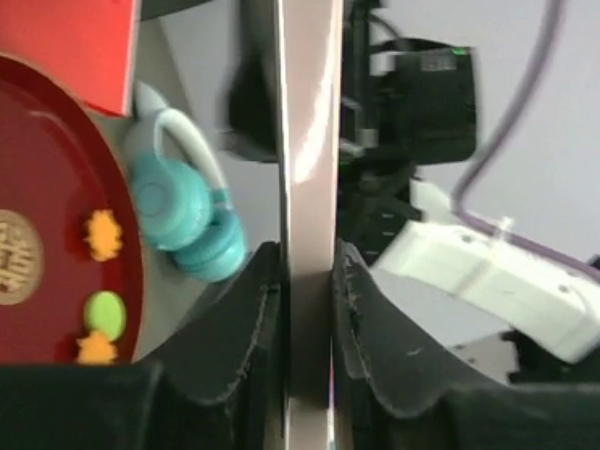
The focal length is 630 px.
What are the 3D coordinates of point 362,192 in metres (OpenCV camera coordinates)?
(0.039, -0.021, 0.399)

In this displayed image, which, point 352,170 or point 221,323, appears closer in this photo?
point 221,323

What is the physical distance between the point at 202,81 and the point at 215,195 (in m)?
0.201

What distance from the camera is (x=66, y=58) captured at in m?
0.544

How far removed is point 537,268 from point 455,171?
32.9 centimetres

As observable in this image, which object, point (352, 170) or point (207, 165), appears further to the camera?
point (207, 165)

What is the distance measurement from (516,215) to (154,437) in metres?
0.834

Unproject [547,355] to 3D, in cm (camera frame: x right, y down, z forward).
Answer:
(19.6, 10.3, 50.6)

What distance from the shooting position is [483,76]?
757 millimetres

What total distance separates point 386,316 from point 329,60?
43mm

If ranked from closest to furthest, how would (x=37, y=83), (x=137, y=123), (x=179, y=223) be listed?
(x=37, y=83) < (x=179, y=223) < (x=137, y=123)

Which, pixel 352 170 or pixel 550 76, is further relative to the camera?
pixel 550 76

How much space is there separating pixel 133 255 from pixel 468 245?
1.036ft

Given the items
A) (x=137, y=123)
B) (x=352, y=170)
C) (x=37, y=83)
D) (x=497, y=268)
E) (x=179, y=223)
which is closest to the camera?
(x=352, y=170)

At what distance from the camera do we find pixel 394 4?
745 millimetres

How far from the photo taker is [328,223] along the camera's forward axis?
11.4cm

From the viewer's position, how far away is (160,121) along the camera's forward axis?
0.664m

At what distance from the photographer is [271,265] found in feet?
0.420

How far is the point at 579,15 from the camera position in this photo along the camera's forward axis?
2.310 feet

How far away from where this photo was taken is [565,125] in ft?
2.492

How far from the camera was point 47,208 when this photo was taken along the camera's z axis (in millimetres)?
519

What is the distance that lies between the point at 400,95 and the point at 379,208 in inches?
2.97

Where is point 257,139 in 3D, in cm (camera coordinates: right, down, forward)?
(-1.9, -3.9, 28.5)
